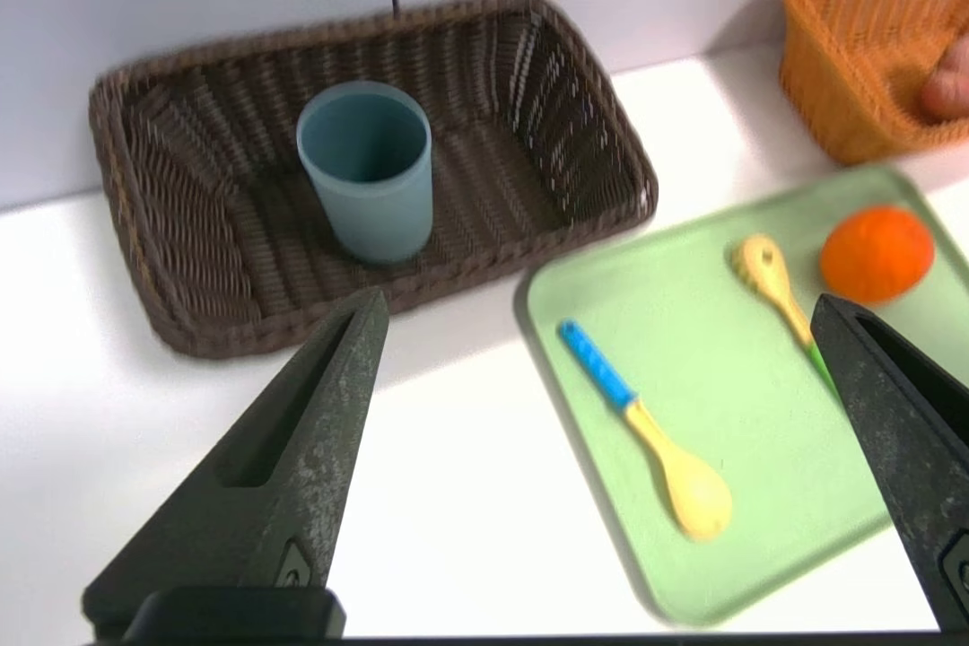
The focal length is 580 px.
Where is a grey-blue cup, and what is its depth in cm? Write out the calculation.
Position in the image: (362, 124)
Opposite edges: (363, 81), (366, 261)
Size in the image = √((366 - 363)² + (261 - 81)²) = 180 px
True size ≈ 11.4 cm
Depth = focal length × true size / size in the image = 580 × 11.4 / 180 = 36.7 cm
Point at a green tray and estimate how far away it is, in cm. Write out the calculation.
Position in the image: (693, 337)
Opposite edges: (698, 220), (872, 533)
Size in the image = √((872 - 698)² + (533 - 220)²) = 358 px
True size ≈ 26.8 cm
Depth = focal length × true size / size in the image = 580 × 26.8 / 358 = 43.4 cm
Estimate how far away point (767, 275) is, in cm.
45.3
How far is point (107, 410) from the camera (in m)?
0.365
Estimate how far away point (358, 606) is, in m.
0.344
